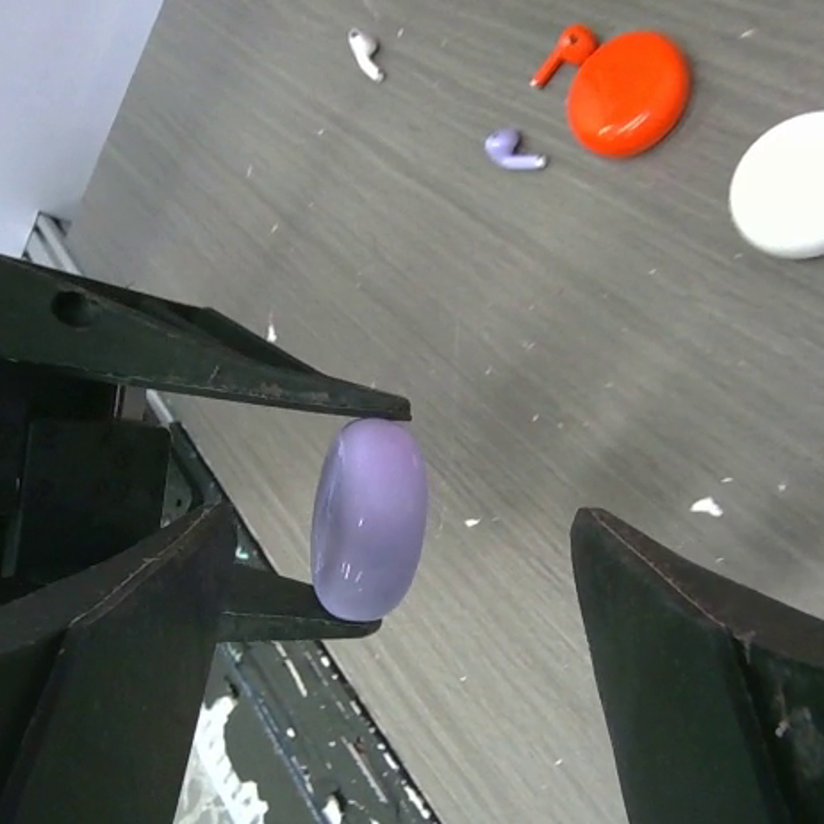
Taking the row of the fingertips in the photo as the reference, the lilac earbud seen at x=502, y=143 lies above it.
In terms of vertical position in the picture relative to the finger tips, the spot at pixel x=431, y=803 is further down.
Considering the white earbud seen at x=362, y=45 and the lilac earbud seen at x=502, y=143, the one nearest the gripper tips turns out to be the lilac earbud.
